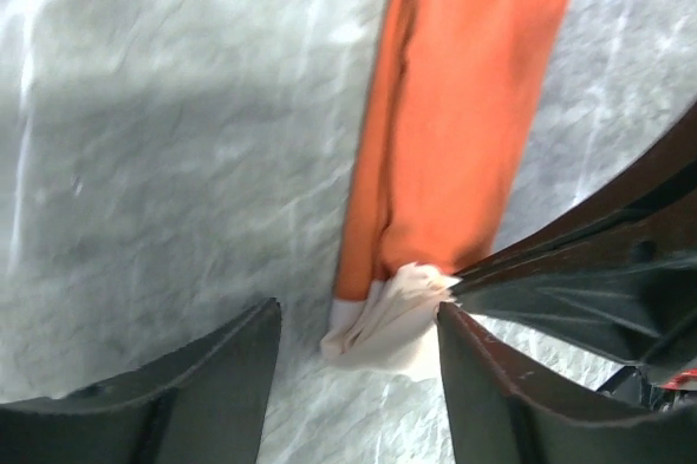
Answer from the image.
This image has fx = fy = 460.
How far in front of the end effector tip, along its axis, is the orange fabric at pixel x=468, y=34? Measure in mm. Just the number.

93

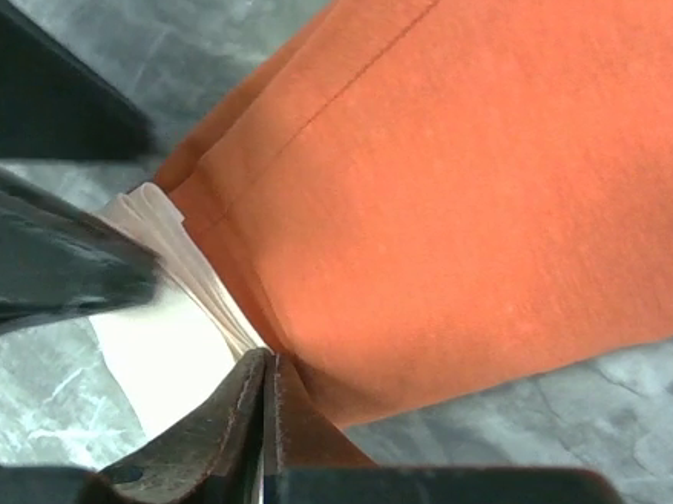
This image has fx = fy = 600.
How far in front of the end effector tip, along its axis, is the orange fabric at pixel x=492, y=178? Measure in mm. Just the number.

7

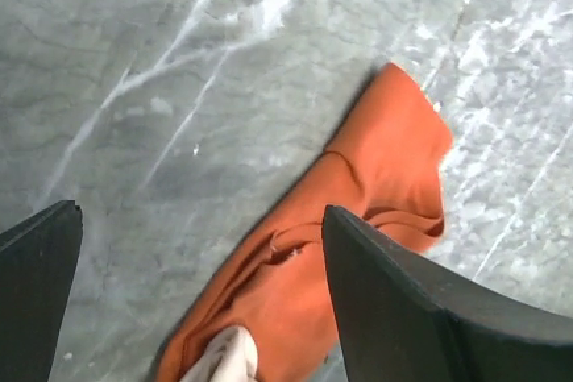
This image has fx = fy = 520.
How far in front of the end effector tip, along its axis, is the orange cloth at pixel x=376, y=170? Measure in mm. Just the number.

64

